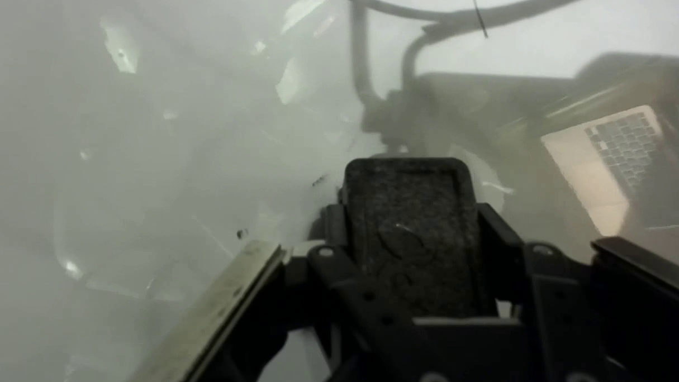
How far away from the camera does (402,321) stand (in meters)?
0.088

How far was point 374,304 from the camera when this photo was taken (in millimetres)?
93

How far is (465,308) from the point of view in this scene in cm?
13.3

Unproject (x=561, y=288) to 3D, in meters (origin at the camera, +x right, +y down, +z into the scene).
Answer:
(0.054, 0.024, 0.100)

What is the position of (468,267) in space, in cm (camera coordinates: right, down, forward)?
(4.4, 2.6, 14.0)

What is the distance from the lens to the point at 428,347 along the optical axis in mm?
78

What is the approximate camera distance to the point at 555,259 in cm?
12.1

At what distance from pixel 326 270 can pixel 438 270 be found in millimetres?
46

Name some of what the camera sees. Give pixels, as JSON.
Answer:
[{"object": "stroke", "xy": [477, 14]}]

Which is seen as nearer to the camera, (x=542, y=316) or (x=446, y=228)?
(x=542, y=316)

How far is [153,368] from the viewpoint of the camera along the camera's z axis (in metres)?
0.080

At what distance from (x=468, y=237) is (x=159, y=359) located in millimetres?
105

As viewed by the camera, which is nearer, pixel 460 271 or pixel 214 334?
pixel 214 334

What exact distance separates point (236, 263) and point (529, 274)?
79 mm

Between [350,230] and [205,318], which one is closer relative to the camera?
[205,318]

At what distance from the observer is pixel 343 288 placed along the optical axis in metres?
0.099

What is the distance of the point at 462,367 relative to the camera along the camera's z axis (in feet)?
0.273
